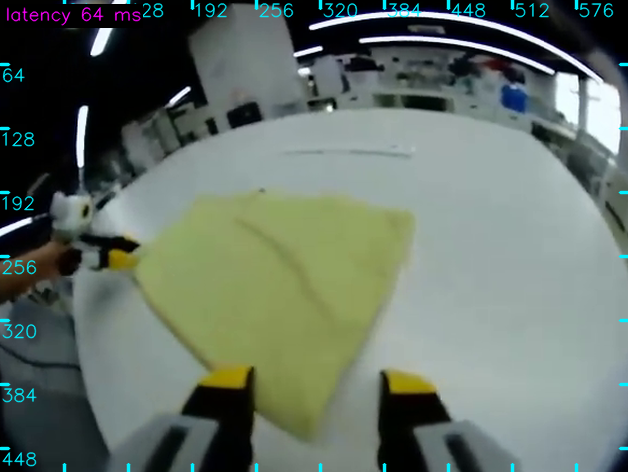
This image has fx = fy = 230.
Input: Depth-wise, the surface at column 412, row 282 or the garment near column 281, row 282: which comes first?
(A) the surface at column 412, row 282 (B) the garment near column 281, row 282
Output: A
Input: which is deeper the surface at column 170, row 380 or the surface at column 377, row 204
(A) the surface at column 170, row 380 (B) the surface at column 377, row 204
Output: B
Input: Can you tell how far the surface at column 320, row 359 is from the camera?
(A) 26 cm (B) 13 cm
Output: B
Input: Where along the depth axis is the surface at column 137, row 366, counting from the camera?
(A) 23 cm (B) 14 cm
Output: B
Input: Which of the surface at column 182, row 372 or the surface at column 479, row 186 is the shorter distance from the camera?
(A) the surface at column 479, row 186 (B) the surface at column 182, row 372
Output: B
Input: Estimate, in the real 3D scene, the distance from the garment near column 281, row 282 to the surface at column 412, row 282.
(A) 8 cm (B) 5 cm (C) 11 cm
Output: C
